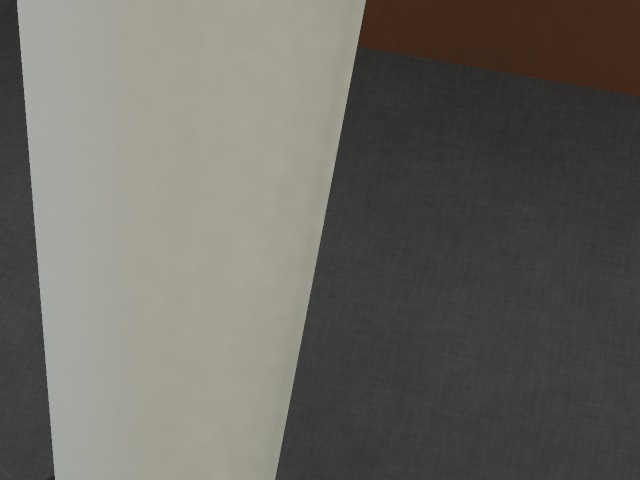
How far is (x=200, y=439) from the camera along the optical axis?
376 millimetres

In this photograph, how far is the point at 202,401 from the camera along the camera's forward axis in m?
0.360

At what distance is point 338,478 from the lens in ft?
2.425

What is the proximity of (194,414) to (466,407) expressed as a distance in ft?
1.379

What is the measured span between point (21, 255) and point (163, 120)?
0.593m

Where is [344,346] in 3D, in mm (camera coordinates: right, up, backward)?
(16, -68, -788)

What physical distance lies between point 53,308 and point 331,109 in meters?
0.110

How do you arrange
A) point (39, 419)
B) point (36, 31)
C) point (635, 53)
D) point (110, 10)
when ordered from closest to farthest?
point (110, 10) → point (36, 31) → point (39, 419) → point (635, 53)

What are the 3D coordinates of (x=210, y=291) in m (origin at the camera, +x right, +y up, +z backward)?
(-0.028, -0.013, -0.320)

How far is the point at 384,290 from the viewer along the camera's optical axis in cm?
81.0

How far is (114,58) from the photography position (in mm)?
260

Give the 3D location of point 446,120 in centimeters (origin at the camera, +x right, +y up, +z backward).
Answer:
(9.1, 8.6, -88.6)

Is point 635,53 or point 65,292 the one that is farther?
point 635,53

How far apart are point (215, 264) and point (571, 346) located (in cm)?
50.8

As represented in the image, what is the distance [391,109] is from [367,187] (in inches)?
2.83

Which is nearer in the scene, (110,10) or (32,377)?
(110,10)

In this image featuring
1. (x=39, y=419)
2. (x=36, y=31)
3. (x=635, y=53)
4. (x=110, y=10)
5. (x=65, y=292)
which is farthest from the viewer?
(x=635, y=53)

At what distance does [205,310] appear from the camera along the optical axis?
32.6 centimetres

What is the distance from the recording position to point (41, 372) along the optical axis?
789 mm

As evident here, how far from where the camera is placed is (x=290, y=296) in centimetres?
34.5

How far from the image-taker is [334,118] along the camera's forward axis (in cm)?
30.6

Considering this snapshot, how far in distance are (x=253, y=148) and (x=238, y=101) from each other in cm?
1.6

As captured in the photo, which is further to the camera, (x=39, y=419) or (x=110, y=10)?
(x=39, y=419)
